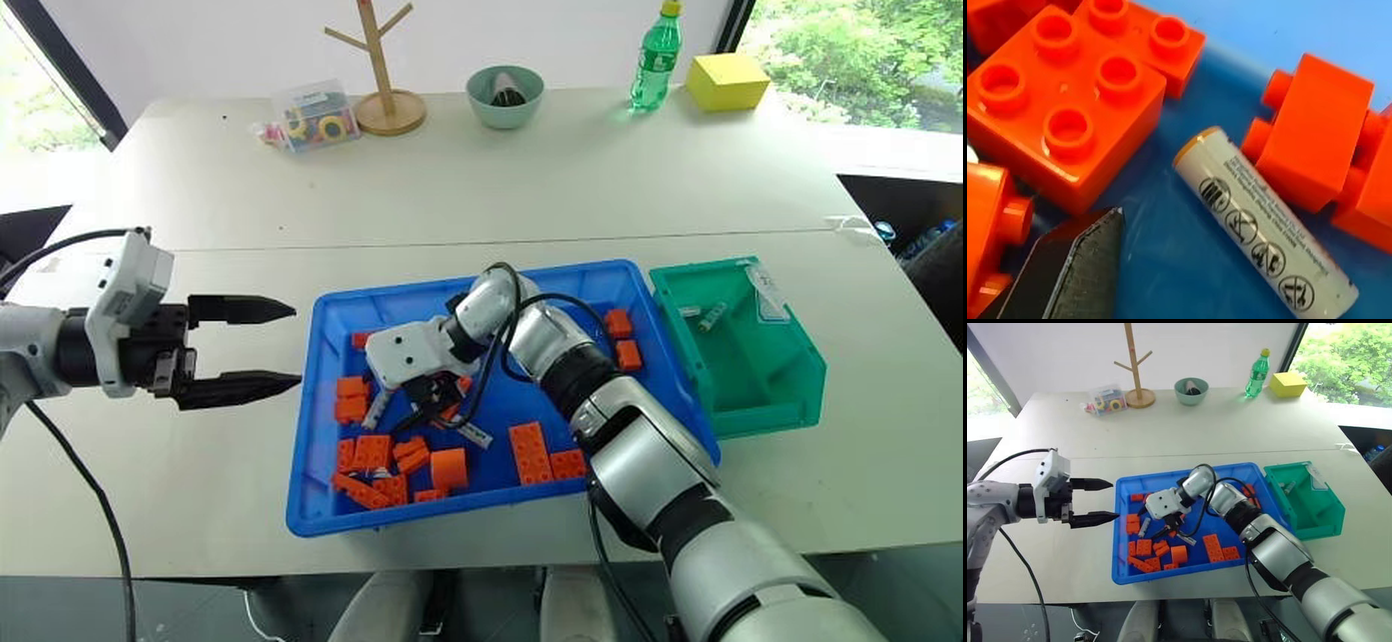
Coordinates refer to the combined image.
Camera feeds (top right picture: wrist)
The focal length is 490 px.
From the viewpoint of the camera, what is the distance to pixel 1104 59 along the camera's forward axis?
10.1 cm

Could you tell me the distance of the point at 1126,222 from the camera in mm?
106

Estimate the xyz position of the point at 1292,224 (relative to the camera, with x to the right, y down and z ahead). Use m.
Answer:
(0.024, 0.014, 0.101)

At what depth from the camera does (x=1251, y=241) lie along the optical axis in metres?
0.10

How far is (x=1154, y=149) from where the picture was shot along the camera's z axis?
0.12 meters

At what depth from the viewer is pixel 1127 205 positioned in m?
0.11

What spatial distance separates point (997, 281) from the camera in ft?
0.28

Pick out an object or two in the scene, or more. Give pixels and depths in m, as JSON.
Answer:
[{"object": "battery", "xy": [1264, 228], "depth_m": 0.100}]

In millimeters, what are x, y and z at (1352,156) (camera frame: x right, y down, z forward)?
(41, -1, 114)

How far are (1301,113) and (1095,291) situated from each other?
5.9cm

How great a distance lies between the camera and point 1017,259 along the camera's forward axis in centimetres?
9.8

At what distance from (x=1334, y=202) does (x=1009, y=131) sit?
0.07 metres

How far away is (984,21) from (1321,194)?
8.3cm

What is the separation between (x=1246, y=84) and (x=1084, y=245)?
0.220 ft

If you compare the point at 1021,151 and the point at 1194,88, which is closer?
the point at 1021,151

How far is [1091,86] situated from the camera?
0.331ft
